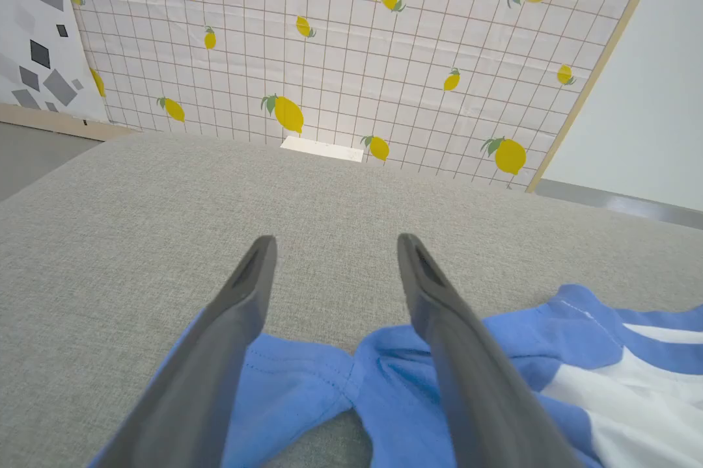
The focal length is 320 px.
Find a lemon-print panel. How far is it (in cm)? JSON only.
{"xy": [332, 65], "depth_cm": 76.8}
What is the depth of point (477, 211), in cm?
30.8
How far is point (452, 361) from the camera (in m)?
0.067
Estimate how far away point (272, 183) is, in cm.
31.1
